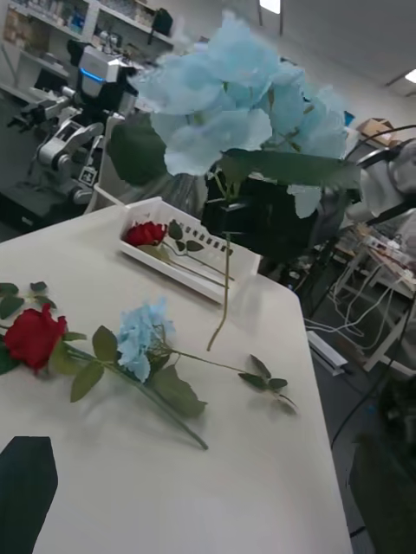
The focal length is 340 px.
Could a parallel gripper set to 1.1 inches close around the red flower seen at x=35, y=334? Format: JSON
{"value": false}

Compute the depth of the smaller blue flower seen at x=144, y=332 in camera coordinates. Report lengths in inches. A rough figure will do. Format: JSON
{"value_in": 20}

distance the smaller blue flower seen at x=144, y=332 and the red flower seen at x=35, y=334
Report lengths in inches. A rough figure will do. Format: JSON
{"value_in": 6}

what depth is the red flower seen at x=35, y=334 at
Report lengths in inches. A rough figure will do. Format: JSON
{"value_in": 17}

